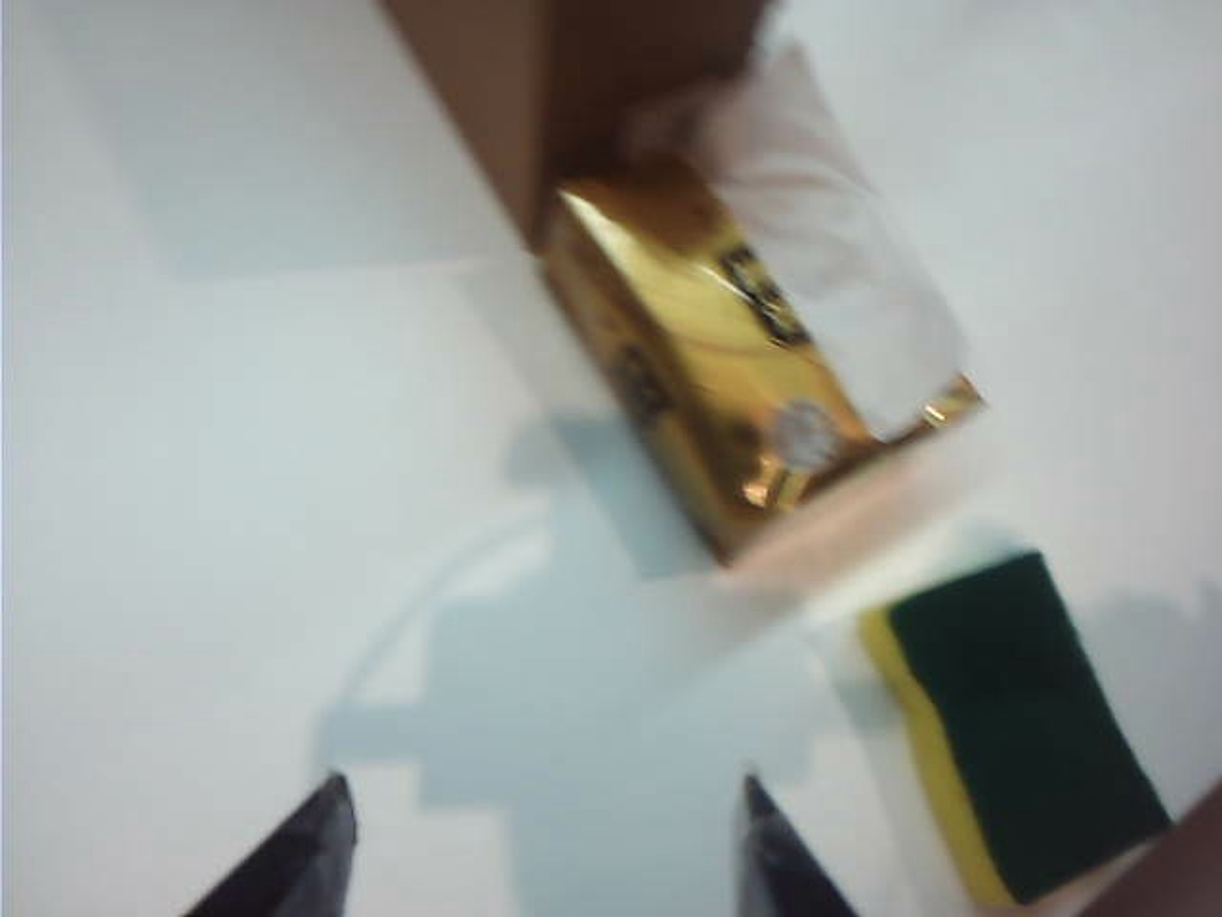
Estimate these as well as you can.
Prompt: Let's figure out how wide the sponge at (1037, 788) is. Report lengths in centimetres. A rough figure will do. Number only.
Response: 7

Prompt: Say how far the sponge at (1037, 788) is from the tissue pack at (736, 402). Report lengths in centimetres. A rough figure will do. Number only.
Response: 17

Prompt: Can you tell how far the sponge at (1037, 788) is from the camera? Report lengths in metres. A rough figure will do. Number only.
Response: 0.30

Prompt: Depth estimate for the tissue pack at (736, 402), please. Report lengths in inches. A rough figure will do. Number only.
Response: 11

